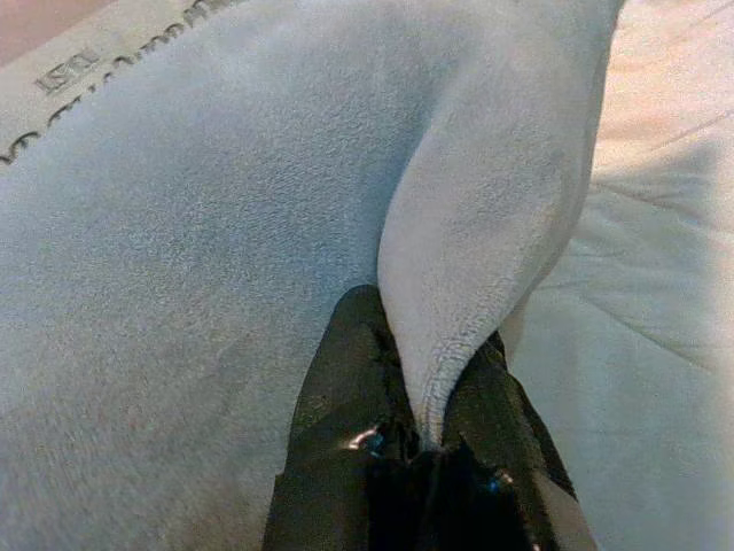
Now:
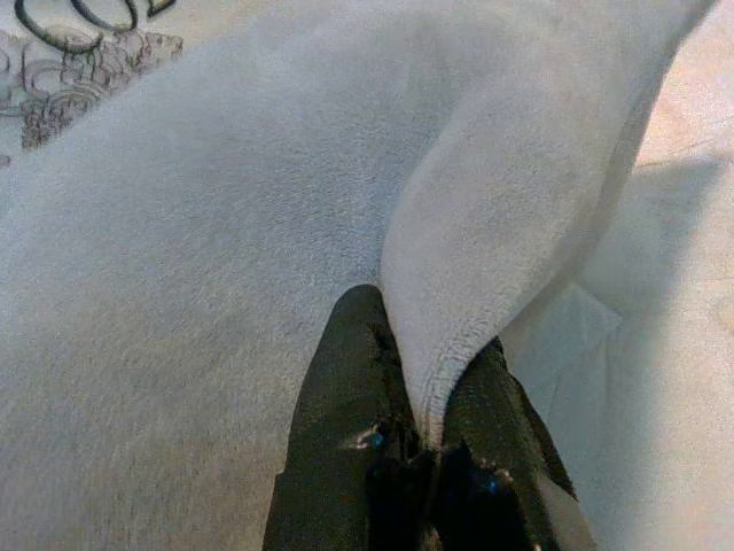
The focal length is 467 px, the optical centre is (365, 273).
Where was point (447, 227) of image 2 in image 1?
moved
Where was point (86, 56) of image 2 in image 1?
out of view
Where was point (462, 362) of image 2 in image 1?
on the gripper
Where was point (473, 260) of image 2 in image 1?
moved
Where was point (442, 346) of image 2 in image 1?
moved
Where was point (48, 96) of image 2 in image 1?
out of view
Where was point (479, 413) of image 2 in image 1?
on the gripper
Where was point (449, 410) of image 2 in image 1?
on the gripper
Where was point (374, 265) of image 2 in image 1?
moved
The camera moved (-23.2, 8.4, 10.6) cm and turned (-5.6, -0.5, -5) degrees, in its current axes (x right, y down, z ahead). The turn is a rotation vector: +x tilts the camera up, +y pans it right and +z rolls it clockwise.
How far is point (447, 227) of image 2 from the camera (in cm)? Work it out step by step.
In image 1: it moved, so can't triangulate
Estimated depth ≈ 9.0 cm
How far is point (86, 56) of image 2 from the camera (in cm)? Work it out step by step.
In image 1: out of view, so can't triangulate
Estimated depth ≈ 36.3 cm
